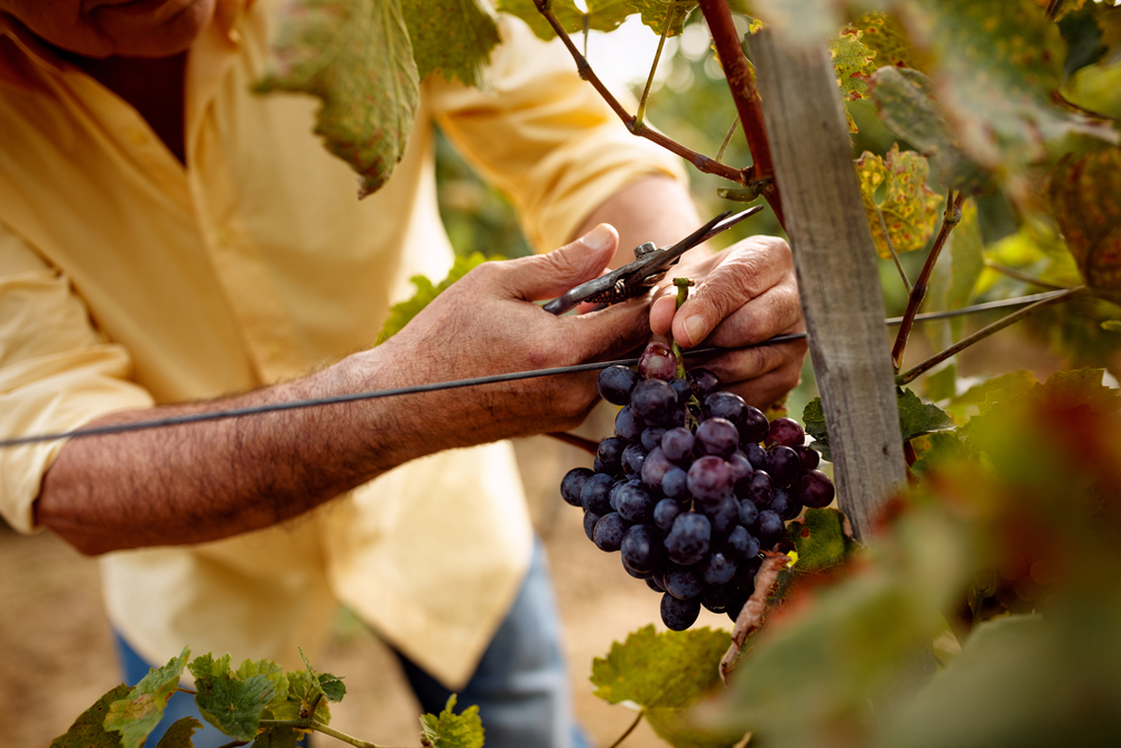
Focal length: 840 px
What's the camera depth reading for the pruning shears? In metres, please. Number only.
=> 0.576
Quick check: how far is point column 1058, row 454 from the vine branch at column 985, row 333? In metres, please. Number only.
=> 0.211
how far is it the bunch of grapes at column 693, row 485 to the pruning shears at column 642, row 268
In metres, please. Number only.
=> 0.179
